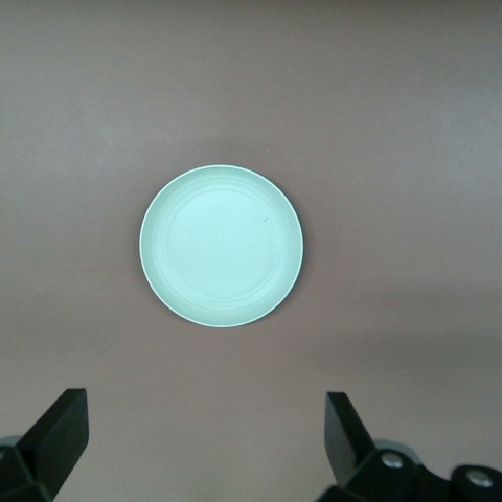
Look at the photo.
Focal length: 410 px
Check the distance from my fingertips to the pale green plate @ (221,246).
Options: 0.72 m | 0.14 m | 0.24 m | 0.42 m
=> 0.42 m
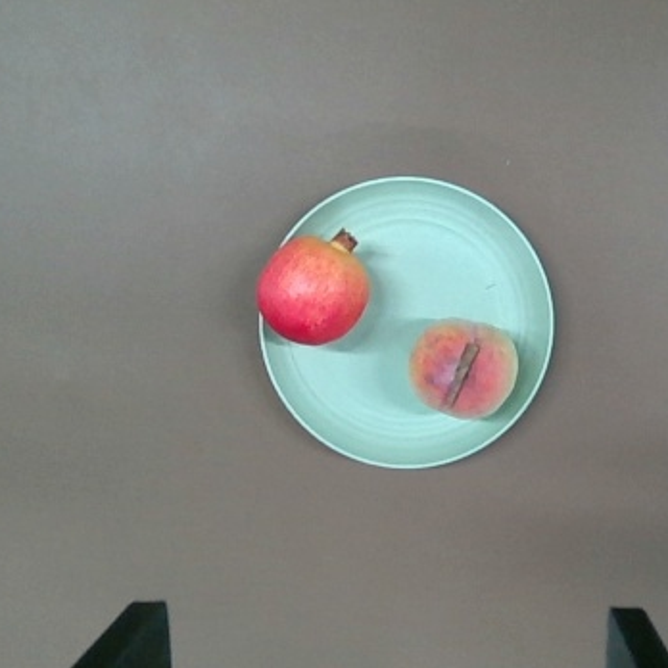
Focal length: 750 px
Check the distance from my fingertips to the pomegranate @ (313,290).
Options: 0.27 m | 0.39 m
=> 0.39 m
